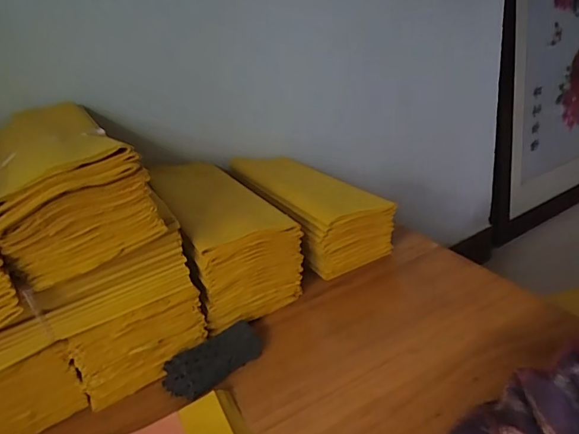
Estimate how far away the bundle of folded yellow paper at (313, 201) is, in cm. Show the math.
Endpoints: (229, 168), (392, 237)
True size ≈ 30.1 cm
Apparent size = √((392 − 229)² + (237 − 168)²) = 177 px
Focal length ≈ 450 px
Distance from the camera = focal length × true size / apparent size = 450 × 30.1 / 177 = 76.5 cm
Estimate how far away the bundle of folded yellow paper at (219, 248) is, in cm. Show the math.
Endpoints: (193, 162), (257, 318)
True size ≈ 25.7 cm
Apparent size = √((257 − 193)² + (318 − 162)²) = 169 px
Distance from the camera = focal length × true size / apparent size = 450 × 25.7 / 169 = 68.4 cm
